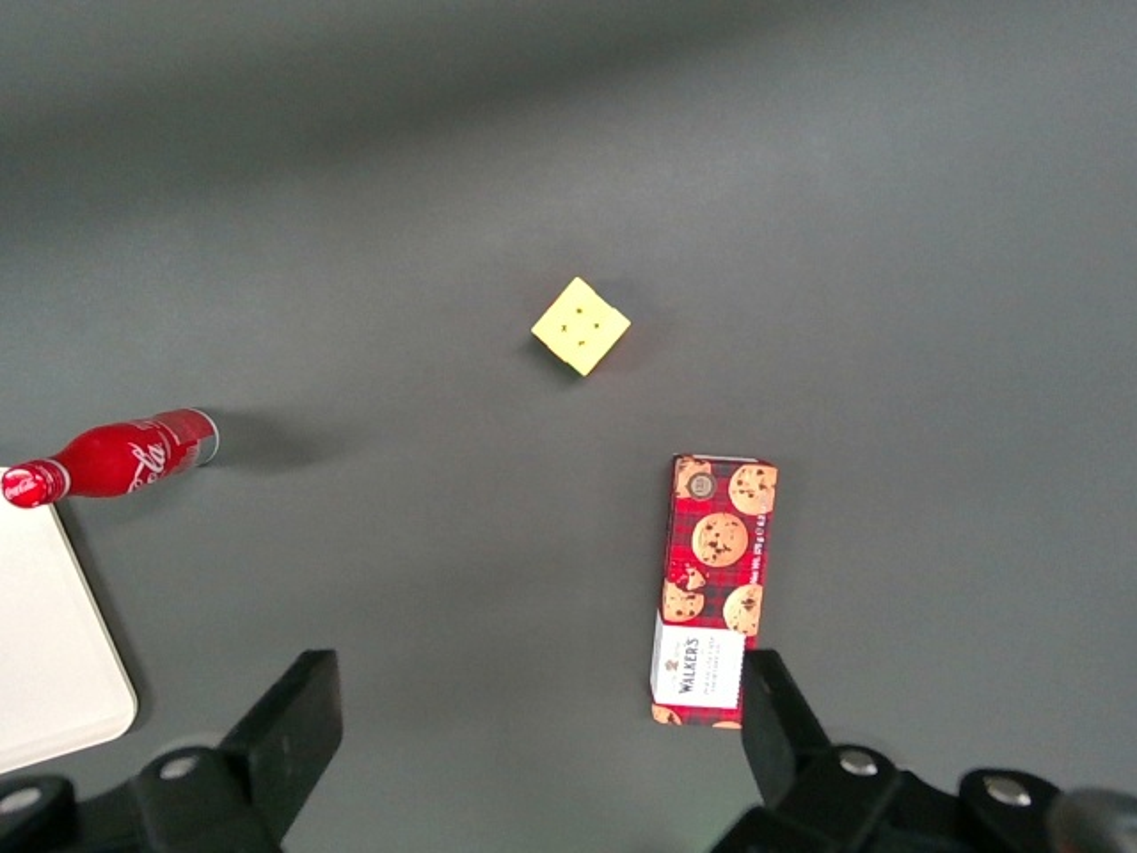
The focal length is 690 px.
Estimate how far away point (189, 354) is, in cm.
59.0
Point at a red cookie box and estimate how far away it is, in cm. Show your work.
Location: (715, 592)
Endpoints: (697, 721), (726, 458)
Size in the image = √((726 − 697)² + (721 − 458)²) = 265 px
True size ≈ 23.9 cm
Distance from the camera = focal length × true size / size in the image = 690 × 23.9 / 265 = 62.2 cm
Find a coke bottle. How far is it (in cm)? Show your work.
Location: (116, 455)
Endpoints: (102, 425), (117, 496)
Size in the image = √((117 − 102)² + (496 − 425)²) = 73 px
True size ≈ 5.3 cm
Distance from the camera = focal length × true size / size in the image = 690 × 5.3 / 73 = 50.1 cm
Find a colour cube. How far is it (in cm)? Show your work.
Location: (581, 326)
Endpoints: (553, 304), (608, 351)
Size in the image = √((608 − 553)² + (351 − 304)²) = 72 px
True size ≈ 5.8 cm
Distance from the camera = focal length × true size / size in the image = 690 × 5.8 / 72 = 55.6 cm
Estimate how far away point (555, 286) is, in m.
0.593
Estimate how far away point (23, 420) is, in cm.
59.3
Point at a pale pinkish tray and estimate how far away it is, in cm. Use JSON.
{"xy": [54, 658], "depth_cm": 62.2}
